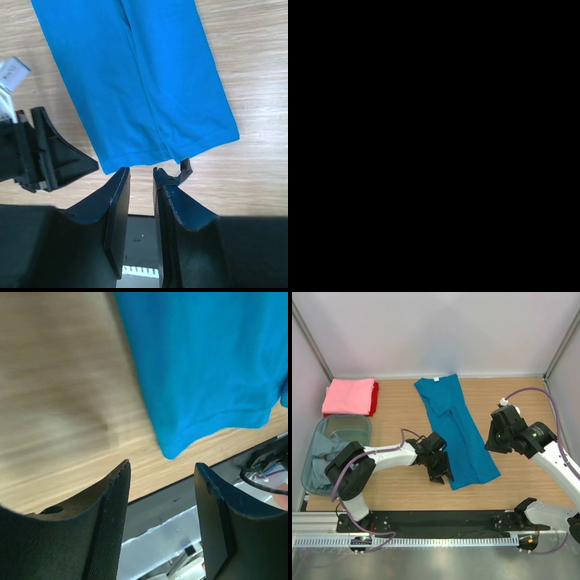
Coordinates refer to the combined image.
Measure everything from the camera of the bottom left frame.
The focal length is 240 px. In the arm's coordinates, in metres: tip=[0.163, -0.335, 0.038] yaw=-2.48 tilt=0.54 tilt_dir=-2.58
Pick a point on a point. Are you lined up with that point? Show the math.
Point: pixel (217, 364)
Where the gripper would land: (142, 434)
Error right in the image ~ 0.052 m
Error up in the image ~ 0.042 m
Image right, in the arm's axes = (cos(yaw), sin(yaw)) = (cos(-2.48), sin(-2.48)) = (-0.789, -0.614)
Image up, in the arm's axes = (-sin(yaw), cos(yaw)) = (0.614, -0.789)
Move = error right * image right + error up * image up = 0.052 * (-0.789, -0.614) + 0.042 * (0.614, -0.789) = (-0.015, -0.065) m
Goal = tip + move = (0.163, -0.335) + (-0.015, -0.065) = (0.148, -0.400) m
Distance to move = sqrt((-0.015)**2 + (-0.065)**2) = 0.067 m
Lined up (within 0.02 m)? 0.067 >= 0.02, so no
